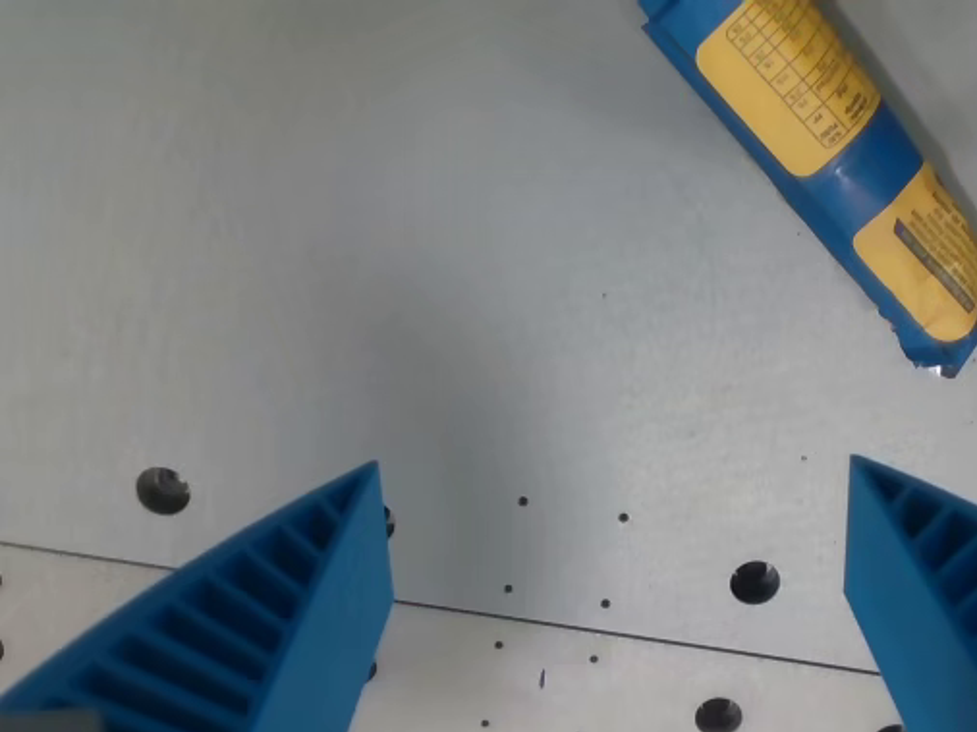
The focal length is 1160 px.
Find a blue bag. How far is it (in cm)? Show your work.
Position in the image: (835, 155)
Endpoints: (784, 198), (892, 111)
Size in pixels = sqrt((892 - 784)**2 + (198 - 111)**2) = 139 px
True size ~ 3.8 cm
Distance = focal length * true size / size in pixels = 1160 * 3.8 / 139 = 31.7 cm
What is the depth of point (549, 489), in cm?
40.8
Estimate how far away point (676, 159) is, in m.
0.360
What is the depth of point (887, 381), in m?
0.390
